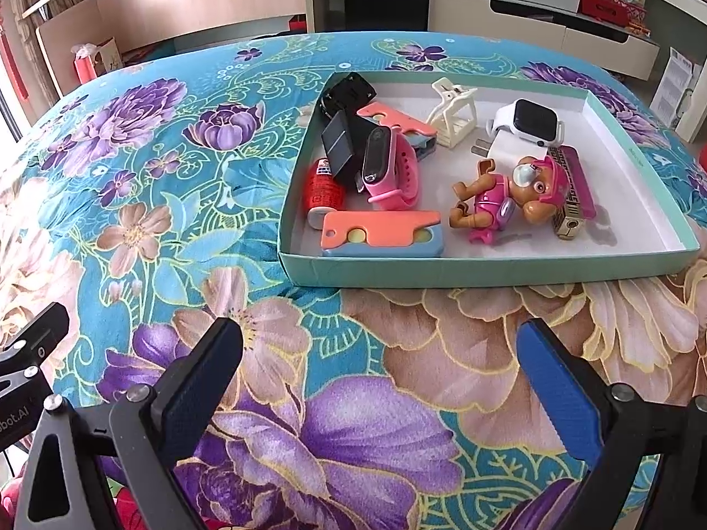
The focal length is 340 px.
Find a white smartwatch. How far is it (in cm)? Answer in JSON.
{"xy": [528, 120], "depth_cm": 23.0}
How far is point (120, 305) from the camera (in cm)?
17.5
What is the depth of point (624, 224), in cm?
21.6
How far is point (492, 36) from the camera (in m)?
1.24
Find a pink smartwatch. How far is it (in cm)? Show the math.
Position in the image: (389, 158)
Opposite edges: (387, 127), (392, 210)
Apparent size = sqrt((392 - 387)**2 + (210 - 127)**2) = 83 px
Physical size ~ 5.2 cm
Depth = focal length * physical size / apparent size = 340 * 5.2 / 83 = 21.3 cm
